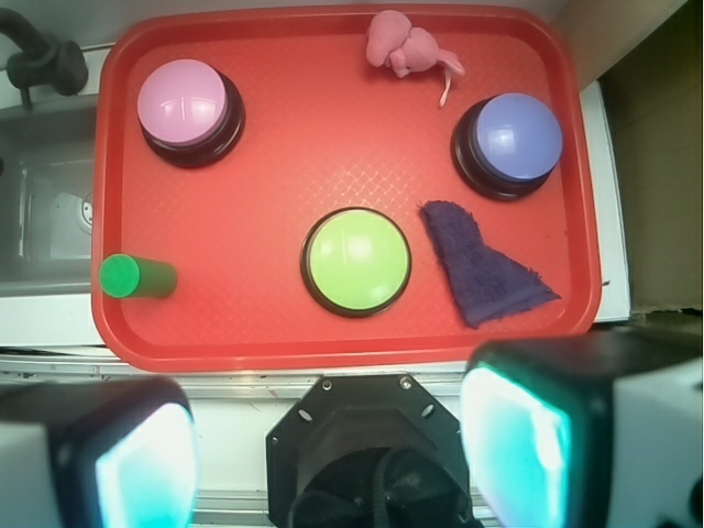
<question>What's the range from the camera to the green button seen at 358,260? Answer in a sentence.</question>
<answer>I'd say 26.0 cm.</answer>
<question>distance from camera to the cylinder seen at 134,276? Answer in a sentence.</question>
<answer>The camera is 22.8 cm from the cylinder seen at 134,276.</answer>
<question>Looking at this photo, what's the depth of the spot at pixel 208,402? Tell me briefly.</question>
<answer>Approximately 28.4 cm.</answer>
